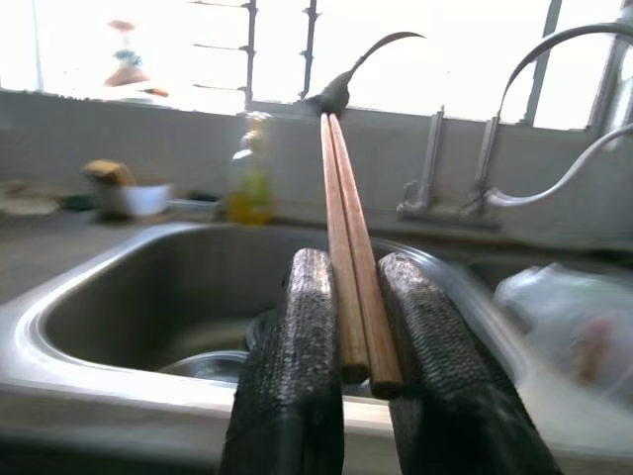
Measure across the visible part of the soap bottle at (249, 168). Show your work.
True span ≈ 20.8 cm
Endpoints: (249, 113), (249, 224)
Span in the image = 224 - 113 = 111 px
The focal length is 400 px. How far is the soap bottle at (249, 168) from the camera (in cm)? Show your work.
Depth = focal length · true span / span in the image = 400 · 20.8 / 111 = 75.0 cm
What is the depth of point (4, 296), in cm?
37.1
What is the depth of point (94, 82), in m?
0.899
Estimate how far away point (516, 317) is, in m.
0.425
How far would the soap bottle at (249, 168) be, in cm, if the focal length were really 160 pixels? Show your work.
Depth = focal length · true span / span in the image = 160 · 20.8 / 111 = 30.0 cm
